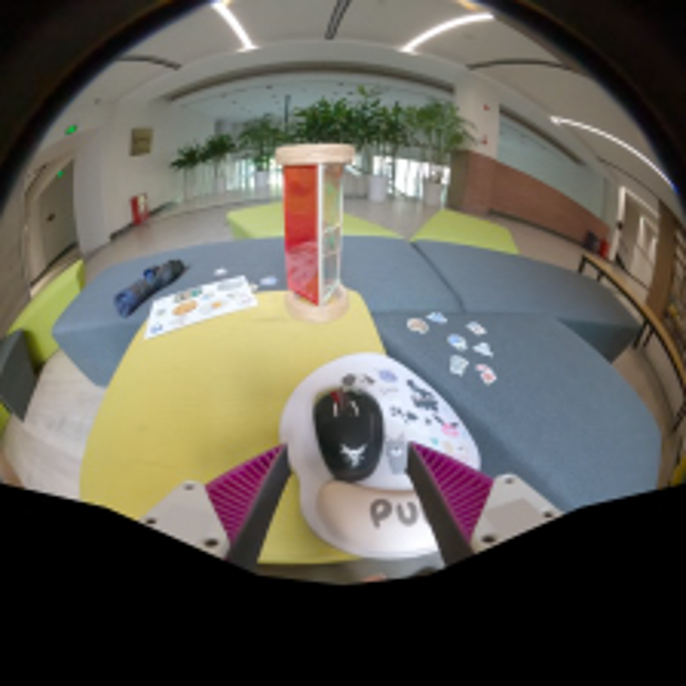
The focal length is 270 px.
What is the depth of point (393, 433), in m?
0.259
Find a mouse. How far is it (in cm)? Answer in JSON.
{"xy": [347, 424], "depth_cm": 22.7}
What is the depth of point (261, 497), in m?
0.097
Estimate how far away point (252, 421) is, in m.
0.264
